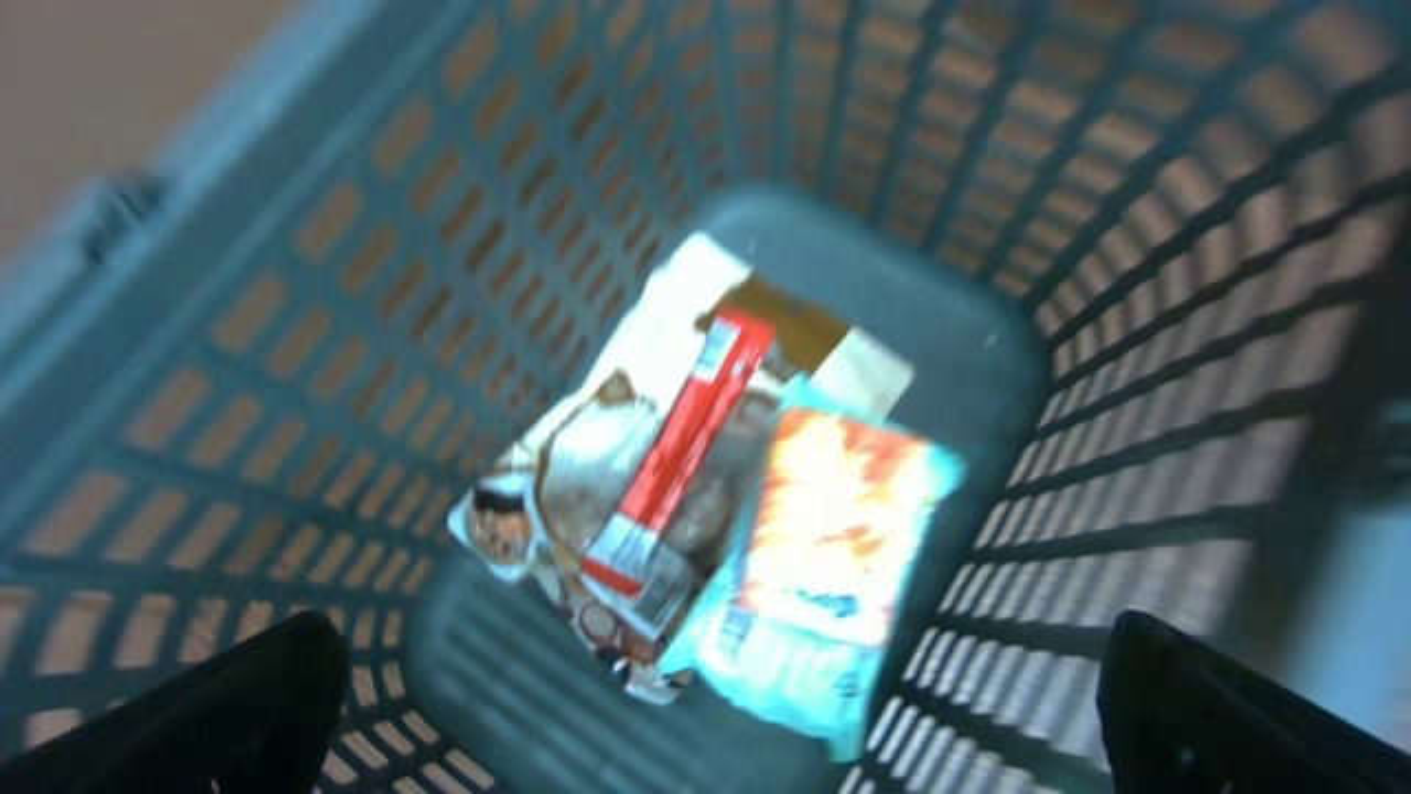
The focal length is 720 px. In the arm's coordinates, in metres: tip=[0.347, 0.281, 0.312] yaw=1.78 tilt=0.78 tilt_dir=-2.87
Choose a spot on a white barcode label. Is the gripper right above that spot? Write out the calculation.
White barcode label: pixel (722, 334)
Spot straight below the gripper: (734, 644)
Error right in the picture ~ -0.009 m
Error up in the picture ~ 0.159 m
Picture right, in the arm's axes = (cos(yaw), sin(yaw)) = (cos(1.78), sin(1.78)) = (-0.208, 0.978)
Picture up, in the arm's axes = (-sin(yaw), cos(yaw)) = (-0.978, -0.208)
Move = error right * picture right + error up * picture up = -0.009 * (-0.208, 0.978) + 0.159 * (-0.978, -0.208) = (-0.154, -0.042) m
Target = tip + move = (0.347, 0.281) + (-0.154, -0.042) = (0.193, 0.239) m
Distance to move = sqrt((-0.154)**2 + (-0.042)**2) = 0.160 m
Lined up (within 0.02 m)? 0.160 >= 0.02, so no
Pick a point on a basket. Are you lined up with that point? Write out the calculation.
Basket: pixel (1074, 186)
Spot straight below the gripper: (734, 644)
Error right in the picture ~ 0.151 m
Error up in the picture ~ 0.194 m
Picture right, in the arm's axes = (cos(yaw), sin(yaw)) = (cos(1.78), sin(1.78)) = (-0.208, 0.978)
Picture up, in the arm's axes = (-sin(yaw), cos(yaw)) = (-0.978, -0.208)
Move = error right * picture right + error up * picture up = 0.151 * (-0.208, 0.978) + 0.194 * (-0.978, -0.208) = (-0.221, 0.107) m
Target = tip + move = (0.347, 0.281) + (-0.221, 0.107) = (0.126, 0.388) m
Distance to move = sqrt((-0.221)**2 + 0.107**2) = 0.246 m
Lined up (within 0.02 m)? 0.246 >= 0.02, so no
